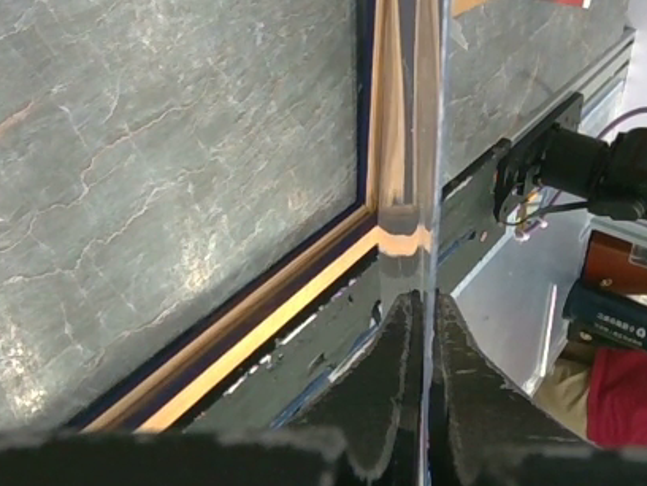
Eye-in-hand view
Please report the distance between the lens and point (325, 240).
It's about 42.4cm away.
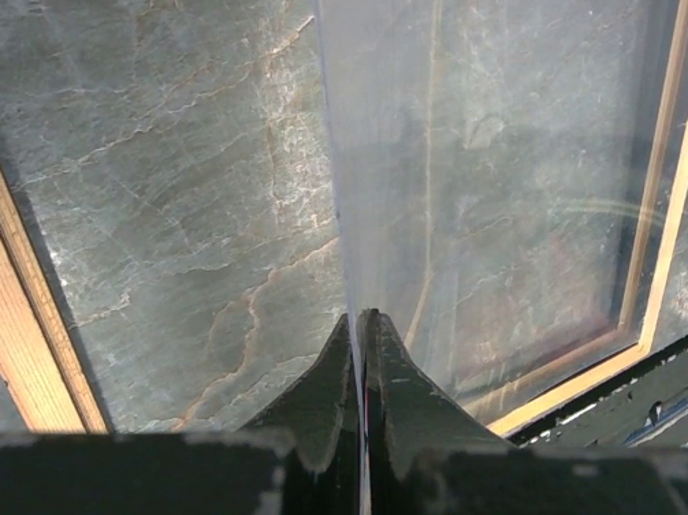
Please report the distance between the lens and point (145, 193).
It's about 21.8cm away.
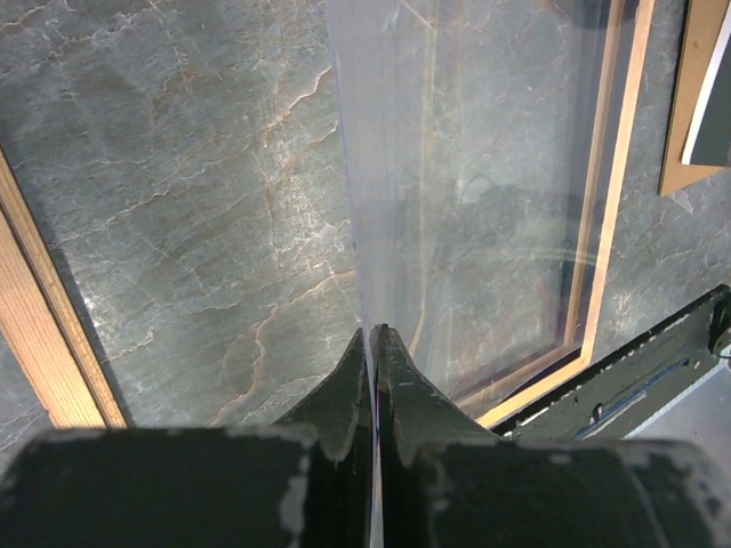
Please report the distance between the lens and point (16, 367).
It's about 20.5cm away.
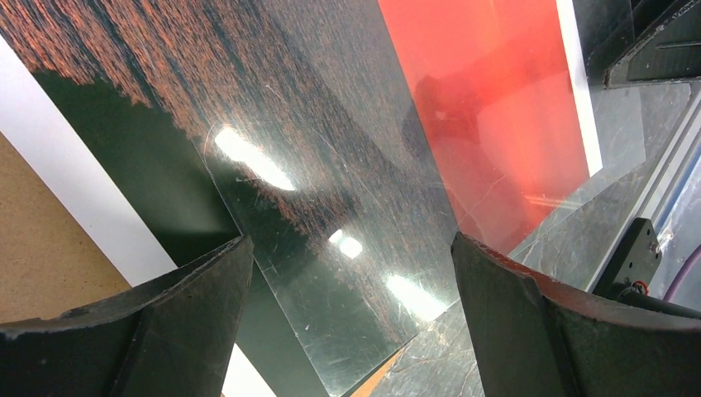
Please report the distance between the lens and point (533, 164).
It's about 24.4cm away.
